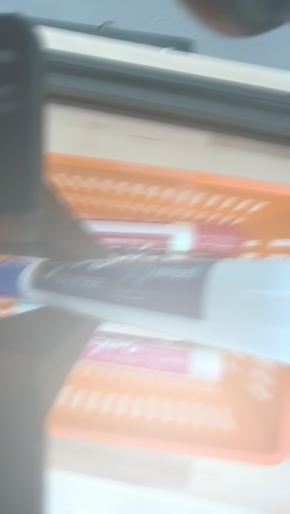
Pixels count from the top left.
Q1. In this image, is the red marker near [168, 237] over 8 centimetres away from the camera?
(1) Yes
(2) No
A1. (1)

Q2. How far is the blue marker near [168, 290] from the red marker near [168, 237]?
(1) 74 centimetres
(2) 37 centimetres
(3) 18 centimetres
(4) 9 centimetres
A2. (4)

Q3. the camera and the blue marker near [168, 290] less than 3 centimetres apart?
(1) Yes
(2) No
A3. (2)

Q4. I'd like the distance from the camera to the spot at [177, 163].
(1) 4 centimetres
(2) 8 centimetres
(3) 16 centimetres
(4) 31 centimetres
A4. (3)

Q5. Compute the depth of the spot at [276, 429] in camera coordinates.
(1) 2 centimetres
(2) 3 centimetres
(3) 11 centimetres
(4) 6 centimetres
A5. (3)

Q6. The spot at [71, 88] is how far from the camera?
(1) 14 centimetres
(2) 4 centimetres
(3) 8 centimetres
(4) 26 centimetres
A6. (1)

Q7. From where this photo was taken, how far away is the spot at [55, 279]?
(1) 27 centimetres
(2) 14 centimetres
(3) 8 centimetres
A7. (3)

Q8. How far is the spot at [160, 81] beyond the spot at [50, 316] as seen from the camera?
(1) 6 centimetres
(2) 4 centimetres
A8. (1)

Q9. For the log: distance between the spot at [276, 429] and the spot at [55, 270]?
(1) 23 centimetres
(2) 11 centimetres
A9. (2)

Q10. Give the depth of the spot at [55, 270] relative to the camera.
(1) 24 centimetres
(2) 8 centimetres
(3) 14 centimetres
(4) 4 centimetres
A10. (2)

